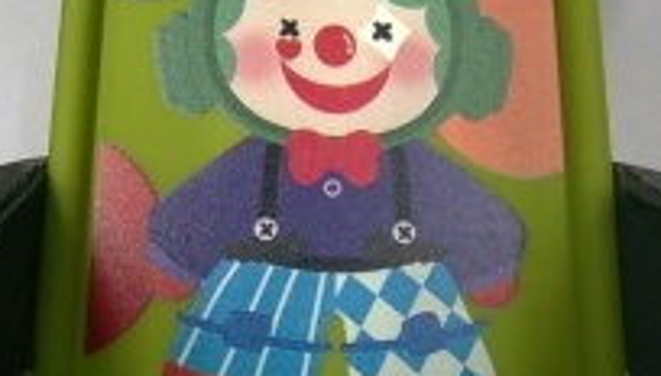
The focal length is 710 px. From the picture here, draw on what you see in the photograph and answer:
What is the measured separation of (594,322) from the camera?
79mm

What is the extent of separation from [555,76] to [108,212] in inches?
2.08

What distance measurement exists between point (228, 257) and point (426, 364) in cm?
2.4

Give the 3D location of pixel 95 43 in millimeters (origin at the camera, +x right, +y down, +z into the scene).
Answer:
(-27, -17, 78)

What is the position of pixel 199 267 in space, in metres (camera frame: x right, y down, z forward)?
(-0.014, 0.009, 0.076)

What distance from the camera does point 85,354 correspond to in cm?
7.5

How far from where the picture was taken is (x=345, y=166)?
0.258 feet

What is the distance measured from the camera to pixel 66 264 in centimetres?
7.4

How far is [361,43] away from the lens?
0.263 ft

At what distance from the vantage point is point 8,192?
6.9 cm

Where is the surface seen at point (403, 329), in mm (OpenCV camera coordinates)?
(7, 15, 77)

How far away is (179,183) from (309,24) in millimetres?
23

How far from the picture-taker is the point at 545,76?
82mm

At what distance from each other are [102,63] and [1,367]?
0.113 ft

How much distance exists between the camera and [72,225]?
0.075 meters

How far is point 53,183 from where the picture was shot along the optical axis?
0.075 meters

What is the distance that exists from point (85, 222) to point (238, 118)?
0.067 feet
